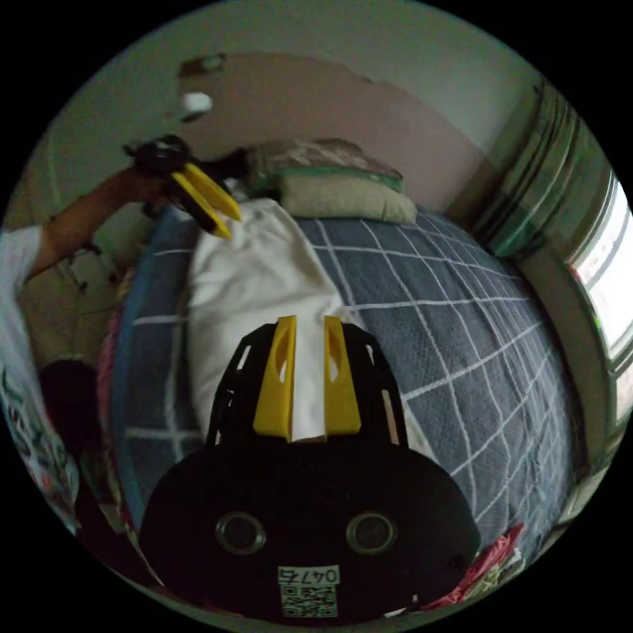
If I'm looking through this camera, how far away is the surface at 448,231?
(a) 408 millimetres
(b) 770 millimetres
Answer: b
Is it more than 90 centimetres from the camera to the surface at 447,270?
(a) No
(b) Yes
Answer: a
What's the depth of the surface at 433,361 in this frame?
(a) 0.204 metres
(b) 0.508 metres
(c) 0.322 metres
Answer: c
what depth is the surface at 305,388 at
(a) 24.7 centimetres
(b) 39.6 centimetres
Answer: a
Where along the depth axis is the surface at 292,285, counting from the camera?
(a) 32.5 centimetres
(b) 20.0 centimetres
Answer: a
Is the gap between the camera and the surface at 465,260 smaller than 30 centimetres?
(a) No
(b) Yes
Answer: a
